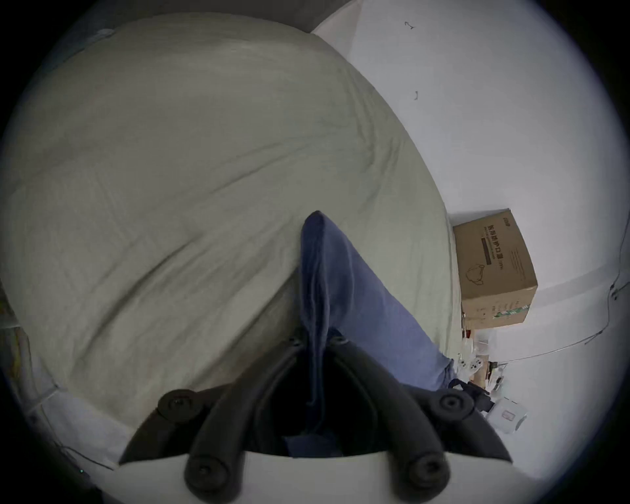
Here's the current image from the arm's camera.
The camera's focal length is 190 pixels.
Operator: Estimate the camera's range to the surface at x=221, y=114.
(1) 0.111 m
(2) 0.077 m
Robot: (1) 0.111 m
Operator: Checking: how far is the surface at x=334, y=239 from the surface at x=249, y=401?
(1) 0.062 m
(2) 0.030 m
(3) 0.127 m
Robot: (3) 0.127 m
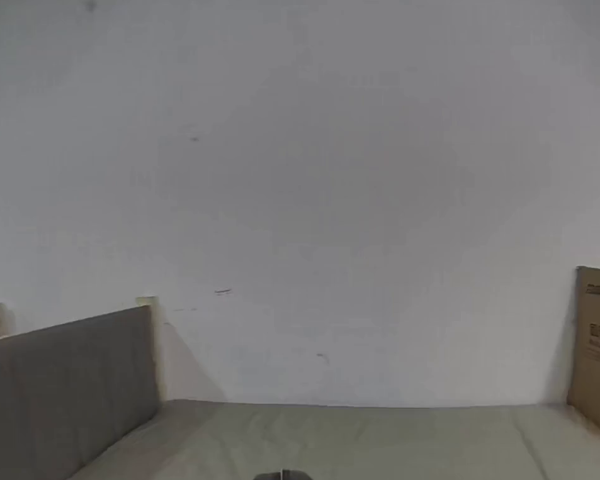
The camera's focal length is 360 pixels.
Operator: Estimate the camera's range to the surface at x=236, y=178.
(1) 0.564 m
(2) 1.197 m
Robot: (2) 1.197 m
Operator: Checking: how far is the surface at x=259, y=53 from the surface at x=283, y=88?
(1) 0.065 m
(2) 0.039 m
(3) 0.182 m
(4) 0.109 m
Robot: (3) 0.182 m
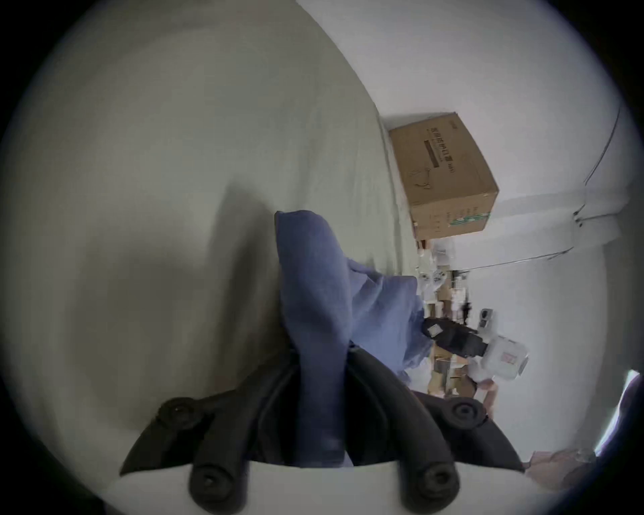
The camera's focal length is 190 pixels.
Operator: Estimate the camera's range to the surface at x=196, y=282.
(1) 0.065 m
(2) 0.032 m
(3) 0.132 m
Robot: (1) 0.065 m
Operator: Checking: how far is the surface at x=229, y=230 from the surface at x=196, y=282?
(1) 0.137 m
(2) 0.029 m
(3) 0.063 m
(4) 0.013 m
Robot: (2) 0.029 m
